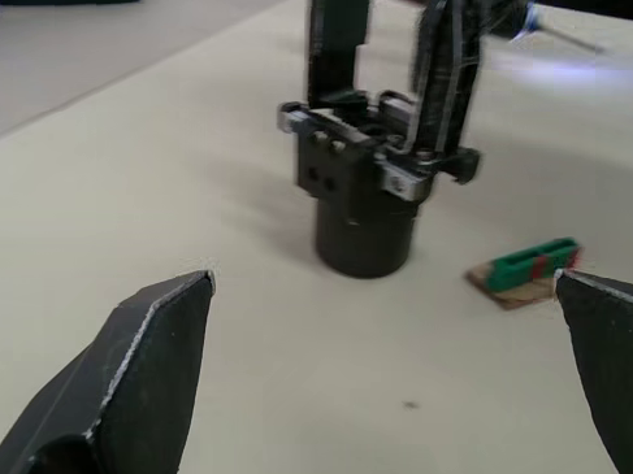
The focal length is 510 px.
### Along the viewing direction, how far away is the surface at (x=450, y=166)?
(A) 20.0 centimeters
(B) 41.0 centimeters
A

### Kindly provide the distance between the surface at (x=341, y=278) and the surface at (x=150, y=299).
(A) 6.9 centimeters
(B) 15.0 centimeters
B

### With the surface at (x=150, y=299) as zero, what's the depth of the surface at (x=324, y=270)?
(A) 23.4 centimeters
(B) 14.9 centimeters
B

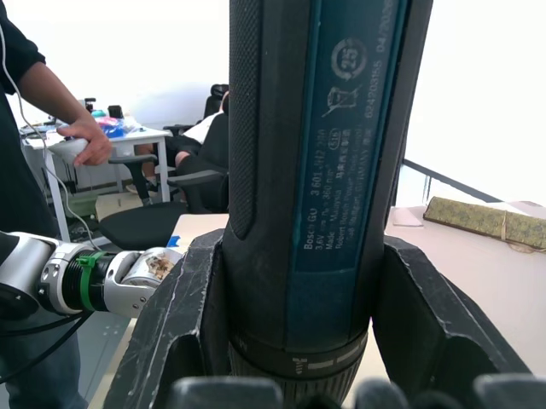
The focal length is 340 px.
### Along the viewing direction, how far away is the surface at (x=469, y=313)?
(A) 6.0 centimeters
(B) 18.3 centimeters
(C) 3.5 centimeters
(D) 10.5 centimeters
A

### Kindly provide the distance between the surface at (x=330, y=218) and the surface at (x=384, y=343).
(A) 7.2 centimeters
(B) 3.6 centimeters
B

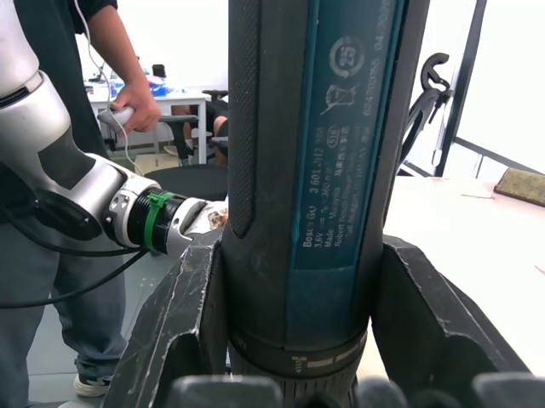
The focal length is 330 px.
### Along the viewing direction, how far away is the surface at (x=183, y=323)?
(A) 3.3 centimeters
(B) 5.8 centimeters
B

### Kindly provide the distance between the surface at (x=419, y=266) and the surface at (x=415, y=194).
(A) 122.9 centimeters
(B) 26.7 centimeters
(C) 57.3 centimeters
C

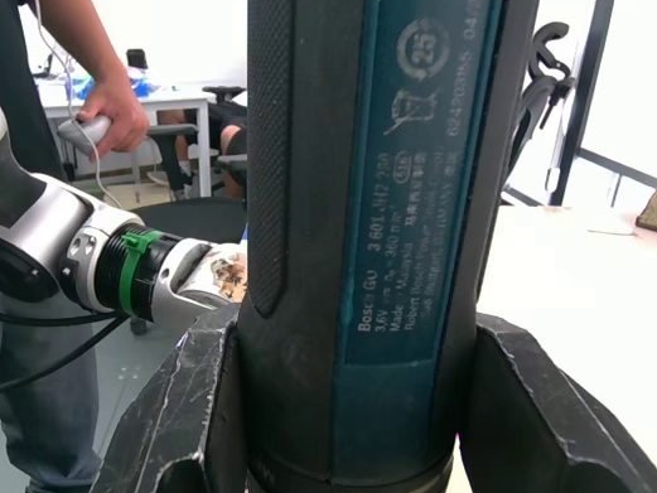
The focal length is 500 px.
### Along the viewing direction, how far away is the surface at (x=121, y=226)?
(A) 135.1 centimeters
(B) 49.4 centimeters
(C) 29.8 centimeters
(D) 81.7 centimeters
C

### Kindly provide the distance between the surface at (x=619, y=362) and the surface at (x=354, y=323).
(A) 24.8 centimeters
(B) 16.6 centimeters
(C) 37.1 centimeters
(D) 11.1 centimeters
C

